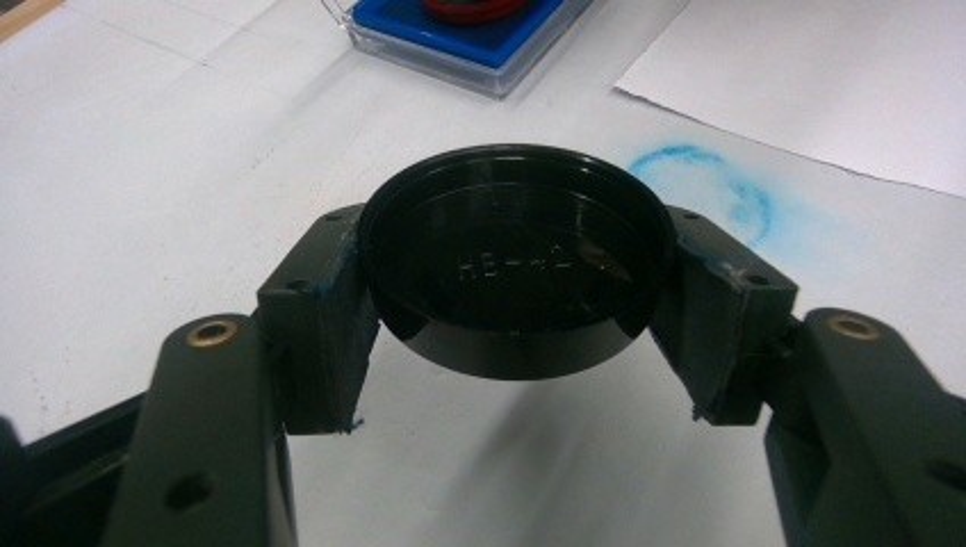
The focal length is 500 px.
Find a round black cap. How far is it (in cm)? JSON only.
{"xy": [516, 272], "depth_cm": 10.3}
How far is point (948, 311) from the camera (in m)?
0.13
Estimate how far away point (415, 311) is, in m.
0.08
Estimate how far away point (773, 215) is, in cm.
15.3
